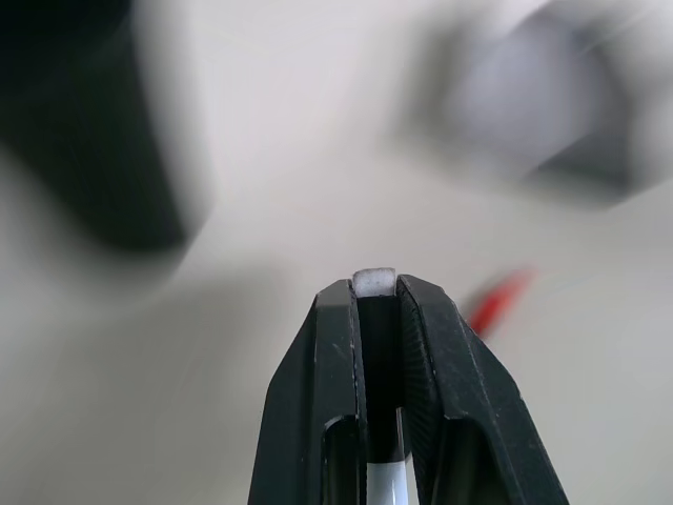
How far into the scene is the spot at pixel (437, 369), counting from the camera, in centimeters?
approximately 6.4 centimeters
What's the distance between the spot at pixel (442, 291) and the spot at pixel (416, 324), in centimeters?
approximately 1.2 centimeters
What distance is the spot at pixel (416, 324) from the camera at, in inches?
approximately 2.9 inches
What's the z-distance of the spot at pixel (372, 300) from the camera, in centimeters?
approximately 8.9 centimeters
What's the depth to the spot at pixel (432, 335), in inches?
approximately 2.7 inches
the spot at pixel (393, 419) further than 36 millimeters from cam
yes
